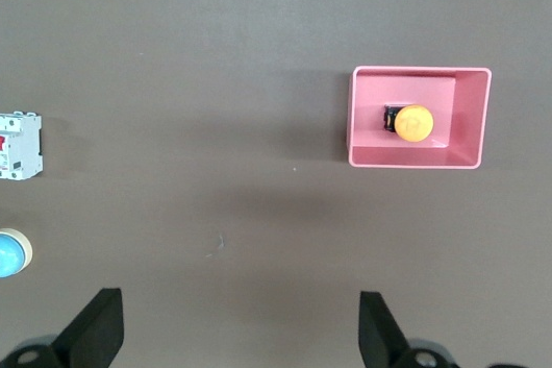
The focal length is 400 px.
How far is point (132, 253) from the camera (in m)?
0.55
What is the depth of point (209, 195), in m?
0.53
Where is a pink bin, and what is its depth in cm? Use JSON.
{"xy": [454, 93], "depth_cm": 48.9}
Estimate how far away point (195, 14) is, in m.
0.48
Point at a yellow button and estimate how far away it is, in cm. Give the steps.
Pixel: (412, 124)
Opposite edges: (395, 123), (432, 123)
Size in the image = 432 - 395 = 37 px
Actual size ≈ 3.8 cm
Distance from the camera = focal length · actual size / size in the image = 400 · 3.8 / 37 = 41.1 cm
